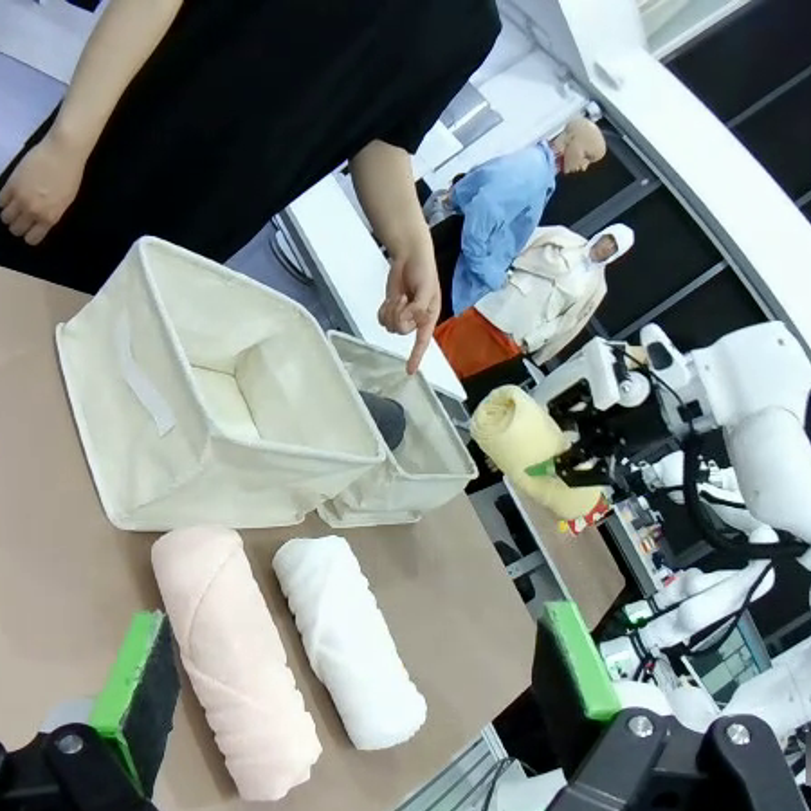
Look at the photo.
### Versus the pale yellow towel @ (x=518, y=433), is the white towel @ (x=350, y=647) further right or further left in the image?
Left

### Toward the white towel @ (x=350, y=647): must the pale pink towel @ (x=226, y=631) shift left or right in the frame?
Right

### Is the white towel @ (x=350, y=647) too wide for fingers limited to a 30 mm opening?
Yes

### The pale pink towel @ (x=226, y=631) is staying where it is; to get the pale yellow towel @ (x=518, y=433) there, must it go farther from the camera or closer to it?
Closer

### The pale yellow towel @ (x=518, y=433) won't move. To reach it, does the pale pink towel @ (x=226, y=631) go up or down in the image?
Up

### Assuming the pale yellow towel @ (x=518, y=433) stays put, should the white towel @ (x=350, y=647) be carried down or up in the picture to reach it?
Up

